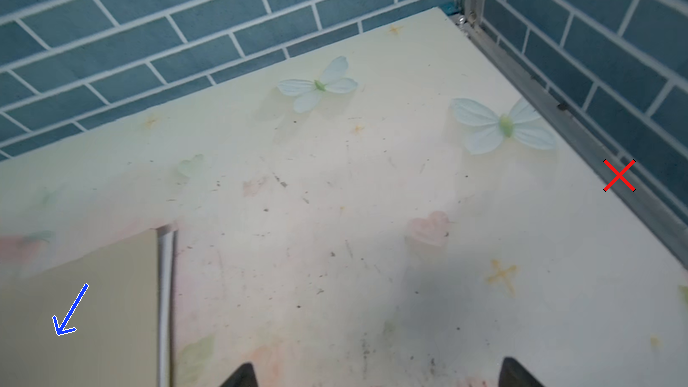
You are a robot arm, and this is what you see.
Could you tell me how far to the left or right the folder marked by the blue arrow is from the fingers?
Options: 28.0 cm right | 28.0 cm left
28.0 cm left
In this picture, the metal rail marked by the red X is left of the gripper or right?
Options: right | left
right
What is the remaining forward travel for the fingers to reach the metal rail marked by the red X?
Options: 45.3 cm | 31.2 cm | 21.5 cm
21.5 cm
